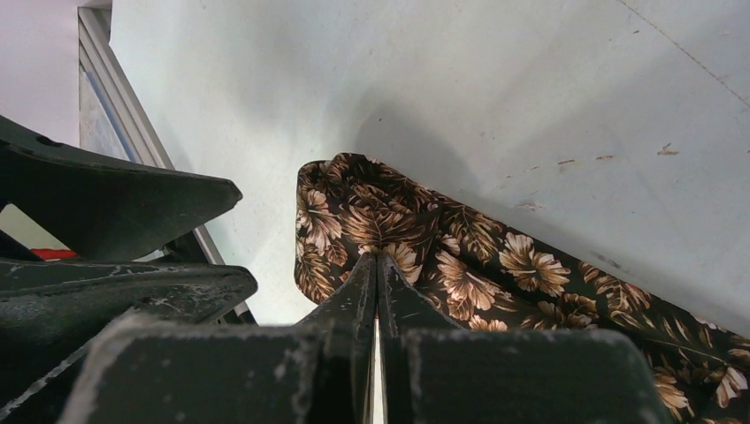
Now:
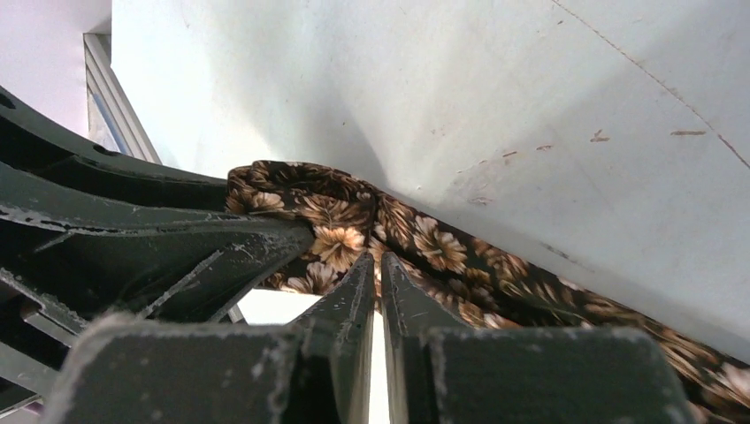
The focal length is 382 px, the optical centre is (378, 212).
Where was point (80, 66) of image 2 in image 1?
[73, 42]
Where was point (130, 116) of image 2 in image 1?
[129, 97]
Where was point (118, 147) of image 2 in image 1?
[113, 129]
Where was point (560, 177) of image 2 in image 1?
[619, 188]
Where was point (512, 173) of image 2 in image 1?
[566, 181]
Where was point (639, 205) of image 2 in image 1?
[704, 220]
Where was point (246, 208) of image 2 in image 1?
moved
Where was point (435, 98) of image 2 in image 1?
[487, 100]
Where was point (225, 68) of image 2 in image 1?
[246, 54]
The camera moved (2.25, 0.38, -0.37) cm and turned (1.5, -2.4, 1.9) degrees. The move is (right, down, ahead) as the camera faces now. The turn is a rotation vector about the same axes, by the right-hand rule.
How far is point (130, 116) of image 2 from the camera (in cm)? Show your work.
Same point in image 1: (129, 97)
Lens distortion: small
Without the rotation = (129, 97) rotated by (-1.5, 2.4, -1.9) degrees = (150, 118)
Shift in x = 150 − 130 = 20 px
Pixels from centre = 150 − 378 = -228 px
Depth = (focal length × move right − pixels from centre × move ahead) ÷ shift = (382 × 2.25 − (-228) × (-0.37)) ÷ 20 = (859.5 − 84.36) ÷ 20 = 775.14 ÷ 20 = 38.8 cm
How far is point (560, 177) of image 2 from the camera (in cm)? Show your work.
Same point in image 1: (619, 188)
Lens distortion: small
Without the rotation = (619, 188) rotated by (-1.5, 2.4, -1.9) degrees = (641, 189)
Shift in x = 641 − 560 = 81 px
Pixels from centre = 641 − 378 = 263 px
Depth = (focal length × move right − pixels from centre × move ahead) ÷ shift = (382 × 2.25 − 263 × (-0.37)) ÷ 81 = (859.5 − (-97.31)) ÷ 81 = 956.81 ÷ 81 = 11.8 cm
